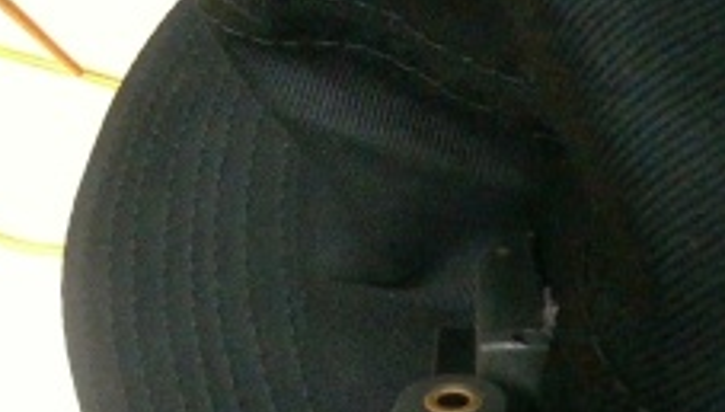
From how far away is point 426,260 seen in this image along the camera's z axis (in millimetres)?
146

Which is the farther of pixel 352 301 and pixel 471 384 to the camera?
pixel 352 301

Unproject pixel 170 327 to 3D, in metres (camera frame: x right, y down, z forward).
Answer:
(-0.041, 0.027, 0.159)

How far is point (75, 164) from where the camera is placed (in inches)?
12.60

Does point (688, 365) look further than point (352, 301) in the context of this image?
No

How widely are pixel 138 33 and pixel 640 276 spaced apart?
312mm

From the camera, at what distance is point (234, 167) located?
0.17 metres

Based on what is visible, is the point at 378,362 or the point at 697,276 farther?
the point at 378,362

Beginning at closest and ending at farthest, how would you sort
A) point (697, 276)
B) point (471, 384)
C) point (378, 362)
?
point (697, 276) < point (471, 384) < point (378, 362)

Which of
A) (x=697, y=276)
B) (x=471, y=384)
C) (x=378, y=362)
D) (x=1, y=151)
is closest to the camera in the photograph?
(x=697, y=276)

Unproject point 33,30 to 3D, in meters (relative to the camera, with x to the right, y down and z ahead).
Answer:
(-0.123, -0.066, 0.294)

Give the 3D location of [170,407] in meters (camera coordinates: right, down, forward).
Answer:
(-0.040, 0.043, 0.151)

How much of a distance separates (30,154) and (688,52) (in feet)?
1.03

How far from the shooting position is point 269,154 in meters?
0.17

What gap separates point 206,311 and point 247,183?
0.03 meters

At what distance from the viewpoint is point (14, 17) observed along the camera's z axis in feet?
0.92

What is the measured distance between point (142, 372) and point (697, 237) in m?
0.13

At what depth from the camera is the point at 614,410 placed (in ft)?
0.20

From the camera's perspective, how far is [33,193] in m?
0.32

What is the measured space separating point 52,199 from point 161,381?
0.19m

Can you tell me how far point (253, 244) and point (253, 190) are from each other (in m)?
0.01

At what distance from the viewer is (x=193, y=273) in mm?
164

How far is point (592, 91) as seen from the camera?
2.29 inches
